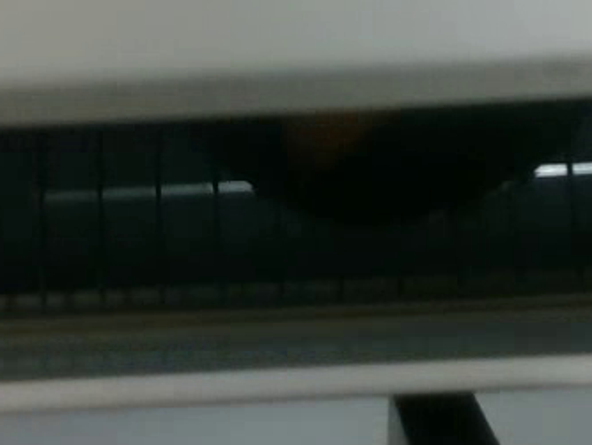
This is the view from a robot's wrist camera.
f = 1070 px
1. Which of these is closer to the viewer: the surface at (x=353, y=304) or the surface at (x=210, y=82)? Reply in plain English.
Should be the surface at (x=210, y=82).
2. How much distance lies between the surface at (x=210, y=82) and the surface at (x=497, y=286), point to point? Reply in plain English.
Straight line: 279 millimeters.
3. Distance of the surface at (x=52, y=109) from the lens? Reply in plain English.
It's about 155 millimeters away.
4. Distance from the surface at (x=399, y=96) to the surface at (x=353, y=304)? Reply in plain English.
I'd say 259 millimeters.
